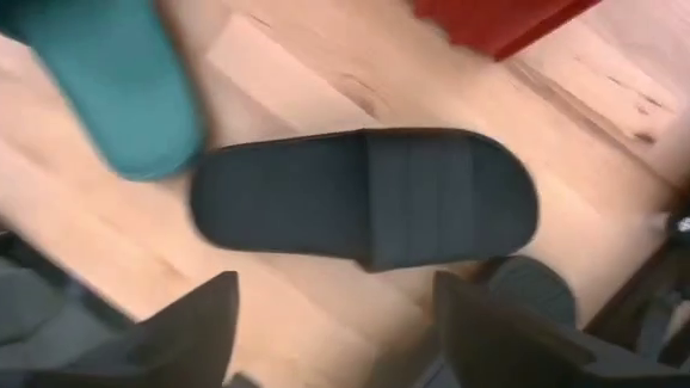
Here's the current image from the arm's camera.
Query: Give the along-axis distance from the fingertip plane to the teal slide at pixel (99, 42).
Options: 7.4cm | 31.7cm | 12.0cm | 19.5cm
Result: 19.5cm
Query: How far should you strafe to line up with the teal slide at pixel (99, 42)?
Options: right: 15.3cm | left: 15.3cm
Result: left: 15.3cm
Query: in gripper frame, up/down to the teal slide at pixel (99, 42)?
Options: down: 7.6cm | up: 7.6cm
Result: up: 7.6cm
